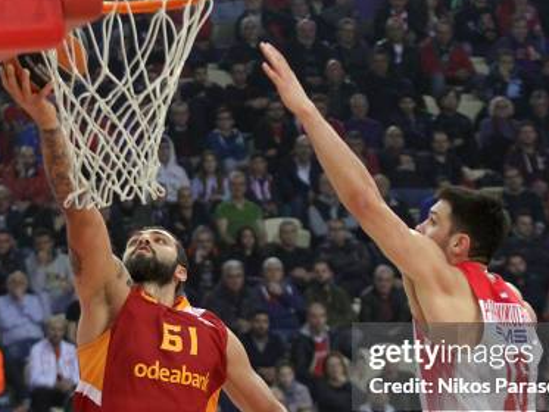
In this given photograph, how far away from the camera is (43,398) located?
14.6 m

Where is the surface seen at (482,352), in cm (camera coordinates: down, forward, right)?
(52, 642, 73)

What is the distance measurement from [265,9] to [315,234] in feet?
12.0

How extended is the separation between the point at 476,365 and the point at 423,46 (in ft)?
46.4

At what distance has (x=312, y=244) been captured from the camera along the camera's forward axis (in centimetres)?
1751

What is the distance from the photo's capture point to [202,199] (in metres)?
17.2

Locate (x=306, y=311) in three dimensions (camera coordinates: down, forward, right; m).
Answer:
(0.92, 15.86, 0.28)

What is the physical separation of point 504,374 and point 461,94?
540 inches

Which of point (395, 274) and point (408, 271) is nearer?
point (408, 271)

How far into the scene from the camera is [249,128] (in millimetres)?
18574

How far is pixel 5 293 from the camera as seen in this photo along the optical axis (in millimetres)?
15778

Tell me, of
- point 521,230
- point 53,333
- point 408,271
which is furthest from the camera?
point 521,230

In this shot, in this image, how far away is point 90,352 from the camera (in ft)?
22.2

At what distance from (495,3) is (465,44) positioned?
2.55ft

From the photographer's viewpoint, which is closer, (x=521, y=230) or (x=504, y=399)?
(x=504, y=399)

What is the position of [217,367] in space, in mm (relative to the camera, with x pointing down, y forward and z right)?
(615, 6939, -219)

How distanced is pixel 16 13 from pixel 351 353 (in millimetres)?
10266

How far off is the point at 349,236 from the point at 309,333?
1.84 metres

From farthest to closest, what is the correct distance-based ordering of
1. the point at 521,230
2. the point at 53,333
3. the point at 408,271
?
1. the point at 521,230
2. the point at 53,333
3. the point at 408,271

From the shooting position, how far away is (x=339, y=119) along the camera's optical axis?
19126mm

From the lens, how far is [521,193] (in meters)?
18.0

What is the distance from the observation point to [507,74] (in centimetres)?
2014

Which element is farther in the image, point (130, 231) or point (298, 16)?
point (298, 16)
